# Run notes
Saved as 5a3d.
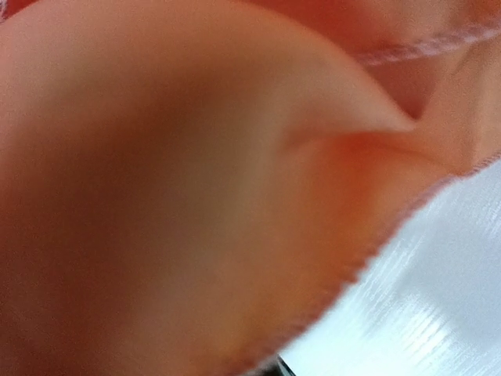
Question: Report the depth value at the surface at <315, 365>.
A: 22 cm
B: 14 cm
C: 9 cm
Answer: B

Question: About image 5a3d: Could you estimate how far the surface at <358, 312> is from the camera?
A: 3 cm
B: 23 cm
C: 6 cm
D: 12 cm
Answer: D

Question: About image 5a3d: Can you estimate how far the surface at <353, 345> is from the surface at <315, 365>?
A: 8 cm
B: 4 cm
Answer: B

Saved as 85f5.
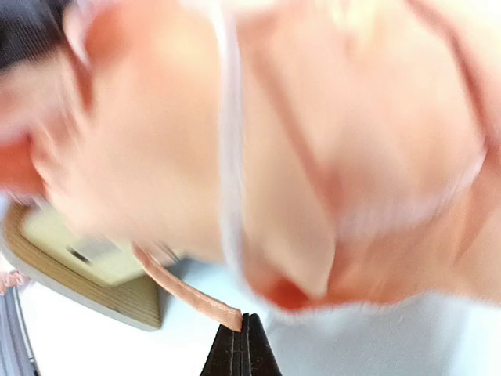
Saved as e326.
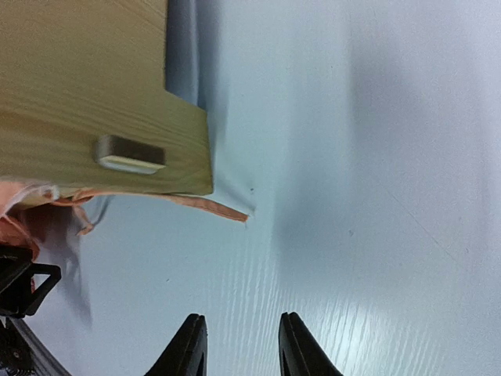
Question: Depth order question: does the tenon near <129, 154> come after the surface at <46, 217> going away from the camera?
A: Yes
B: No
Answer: B

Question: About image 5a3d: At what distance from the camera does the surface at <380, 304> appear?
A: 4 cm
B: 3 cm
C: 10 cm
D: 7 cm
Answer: C

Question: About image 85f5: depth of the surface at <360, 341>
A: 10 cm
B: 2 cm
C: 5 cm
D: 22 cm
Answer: A

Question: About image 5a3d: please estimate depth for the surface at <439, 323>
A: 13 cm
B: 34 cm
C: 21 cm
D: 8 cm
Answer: D

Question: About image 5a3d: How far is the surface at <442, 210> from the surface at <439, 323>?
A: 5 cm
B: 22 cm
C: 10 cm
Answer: A

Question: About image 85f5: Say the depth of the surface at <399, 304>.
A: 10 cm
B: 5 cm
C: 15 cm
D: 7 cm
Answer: A

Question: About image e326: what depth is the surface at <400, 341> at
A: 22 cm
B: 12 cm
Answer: B

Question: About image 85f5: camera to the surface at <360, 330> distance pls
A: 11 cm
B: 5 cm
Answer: A

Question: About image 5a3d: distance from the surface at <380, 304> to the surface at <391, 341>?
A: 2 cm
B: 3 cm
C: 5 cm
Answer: A

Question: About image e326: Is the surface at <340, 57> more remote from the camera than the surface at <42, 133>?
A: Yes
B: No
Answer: A

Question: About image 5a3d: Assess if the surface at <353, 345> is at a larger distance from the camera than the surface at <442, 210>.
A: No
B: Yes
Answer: B

